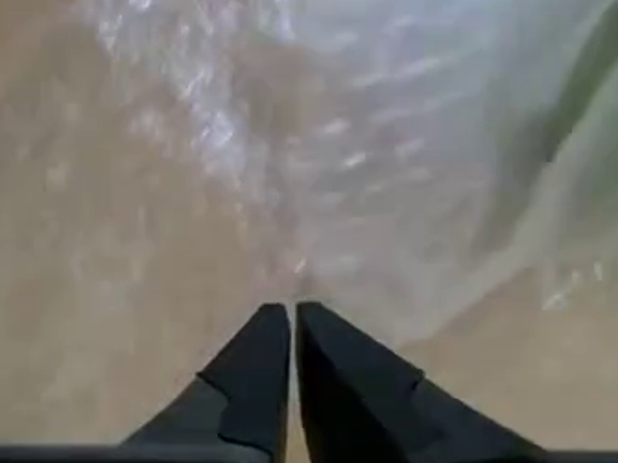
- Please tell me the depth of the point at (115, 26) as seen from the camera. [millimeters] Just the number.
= 198
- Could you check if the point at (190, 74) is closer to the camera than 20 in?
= yes
